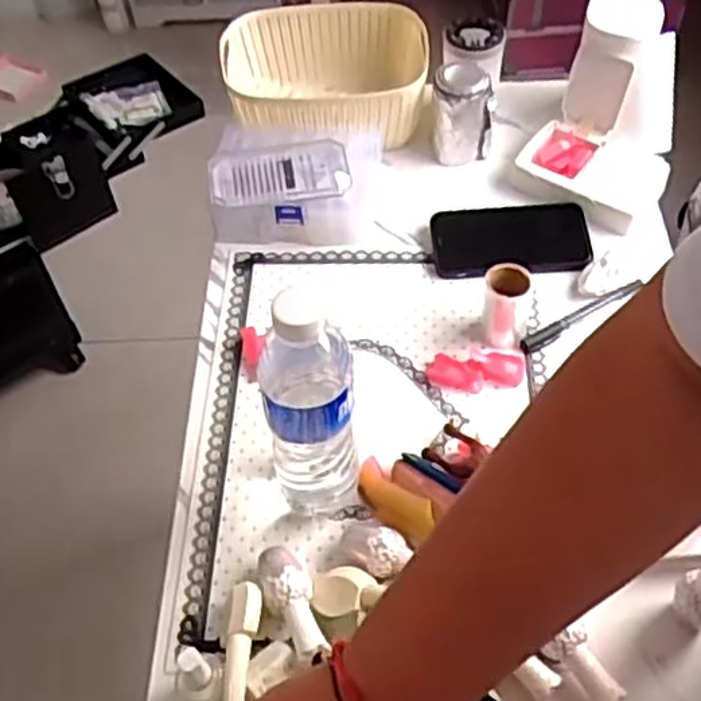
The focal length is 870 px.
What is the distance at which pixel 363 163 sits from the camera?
91.3 cm

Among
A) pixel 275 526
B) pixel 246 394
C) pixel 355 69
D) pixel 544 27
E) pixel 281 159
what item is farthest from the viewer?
pixel 544 27

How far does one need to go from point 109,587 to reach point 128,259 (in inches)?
22.74

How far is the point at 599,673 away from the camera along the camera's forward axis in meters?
0.58

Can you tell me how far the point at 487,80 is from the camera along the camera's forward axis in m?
0.86

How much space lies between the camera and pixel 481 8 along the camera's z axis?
2474 millimetres

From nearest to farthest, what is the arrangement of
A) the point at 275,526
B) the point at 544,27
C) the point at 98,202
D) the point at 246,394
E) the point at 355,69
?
the point at 275,526 < the point at 246,394 < the point at 355,69 < the point at 98,202 < the point at 544,27

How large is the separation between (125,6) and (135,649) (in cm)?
166.2

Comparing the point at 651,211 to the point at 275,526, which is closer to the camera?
the point at 275,526

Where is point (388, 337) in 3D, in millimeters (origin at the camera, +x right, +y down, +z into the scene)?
(34, -13, 777)

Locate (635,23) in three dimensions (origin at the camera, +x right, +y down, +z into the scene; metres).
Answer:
(0.284, -0.325, 0.839)

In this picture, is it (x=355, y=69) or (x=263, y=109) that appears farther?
(x=355, y=69)

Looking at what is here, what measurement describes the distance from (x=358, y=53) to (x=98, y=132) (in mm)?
707

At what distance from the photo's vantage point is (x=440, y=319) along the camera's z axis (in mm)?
788

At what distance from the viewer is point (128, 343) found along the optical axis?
1684 millimetres

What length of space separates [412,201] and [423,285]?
0.11m

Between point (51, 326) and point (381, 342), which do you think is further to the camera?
point (51, 326)

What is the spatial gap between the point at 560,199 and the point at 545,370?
19.9cm

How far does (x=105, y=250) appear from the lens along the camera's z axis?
1543mm

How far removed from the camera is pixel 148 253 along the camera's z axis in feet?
5.29

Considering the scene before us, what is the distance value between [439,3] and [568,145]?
5.502 ft

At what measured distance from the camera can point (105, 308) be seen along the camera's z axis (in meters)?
1.62

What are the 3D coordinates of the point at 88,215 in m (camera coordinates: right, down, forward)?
(-0.434, -0.225, 1.458)
